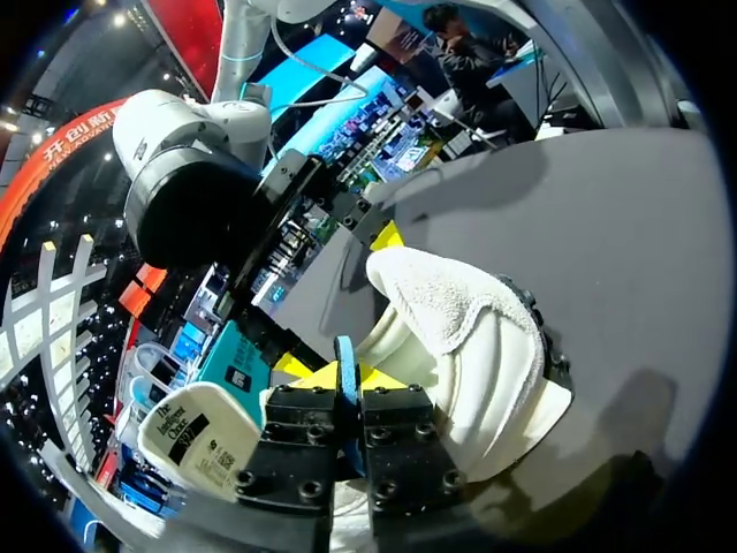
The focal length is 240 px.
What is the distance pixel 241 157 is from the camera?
24.5 cm

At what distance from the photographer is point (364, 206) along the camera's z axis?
13.3cm

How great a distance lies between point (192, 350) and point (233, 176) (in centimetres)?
631.2

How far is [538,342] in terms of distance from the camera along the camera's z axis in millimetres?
81

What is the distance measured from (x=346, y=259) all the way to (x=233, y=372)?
1.186 ft

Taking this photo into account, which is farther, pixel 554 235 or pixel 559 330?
pixel 554 235

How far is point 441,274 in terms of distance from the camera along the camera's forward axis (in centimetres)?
8.3

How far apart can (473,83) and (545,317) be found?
1.334 m

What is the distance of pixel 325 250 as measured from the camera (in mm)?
853

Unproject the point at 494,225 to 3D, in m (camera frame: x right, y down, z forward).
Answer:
(0.143, -0.054, 0.228)

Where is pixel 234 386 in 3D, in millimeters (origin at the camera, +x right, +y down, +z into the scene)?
(-235, 206, 378)

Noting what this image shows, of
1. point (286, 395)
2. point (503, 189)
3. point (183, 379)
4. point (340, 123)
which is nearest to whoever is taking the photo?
point (286, 395)

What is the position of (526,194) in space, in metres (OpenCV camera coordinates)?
(0.179, -0.088, 0.207)

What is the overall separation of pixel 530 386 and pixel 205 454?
17.1 centimetres

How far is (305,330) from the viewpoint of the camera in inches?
19.76

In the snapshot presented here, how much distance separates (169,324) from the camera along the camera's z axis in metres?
4.911

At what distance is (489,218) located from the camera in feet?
0.792

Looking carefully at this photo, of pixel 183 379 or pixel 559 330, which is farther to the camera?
pixel 183 379

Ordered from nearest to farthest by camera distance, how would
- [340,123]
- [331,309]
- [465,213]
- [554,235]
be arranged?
[554,235]
[465,213]
[331,309]
[340,123]

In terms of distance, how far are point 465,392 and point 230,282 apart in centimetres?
16.4

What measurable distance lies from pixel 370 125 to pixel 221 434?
2.536 metres

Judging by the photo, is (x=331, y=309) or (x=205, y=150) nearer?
(x=205, y=150)

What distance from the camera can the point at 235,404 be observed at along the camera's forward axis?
10.7 centimetres
